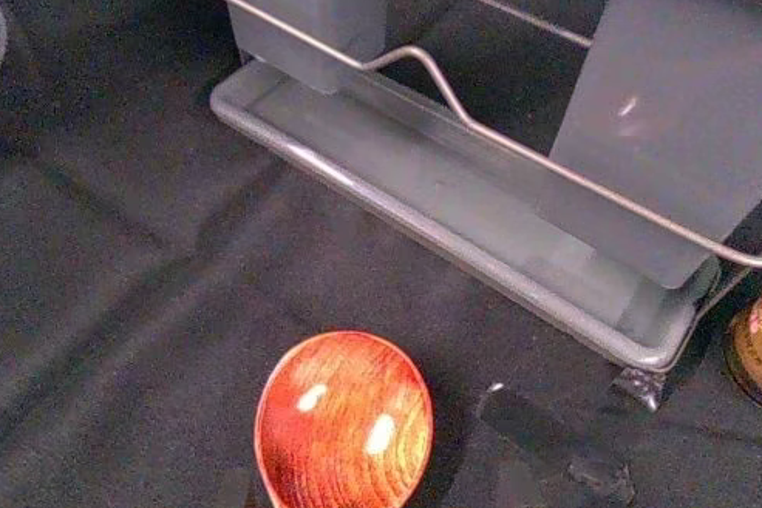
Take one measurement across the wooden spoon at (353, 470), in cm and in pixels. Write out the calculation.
True size ≈ 5.3 cm
Edges: (265, 487), (426, 456)
Size in pixels = √((426 − 265)² + (487 − 456)²) = 164 px
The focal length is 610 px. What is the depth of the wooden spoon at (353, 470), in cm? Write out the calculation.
Depth = focal length × true size / size in pixels = 610 × 5.3 / 164 = 19.7 cm
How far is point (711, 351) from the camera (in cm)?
24.1
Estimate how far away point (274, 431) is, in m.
0.204
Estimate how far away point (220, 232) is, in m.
0.273
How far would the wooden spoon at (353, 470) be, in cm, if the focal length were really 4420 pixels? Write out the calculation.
Depth = focal length × true size / size in pixels = 4420 × 5.3 / 164 = 142.8 cm
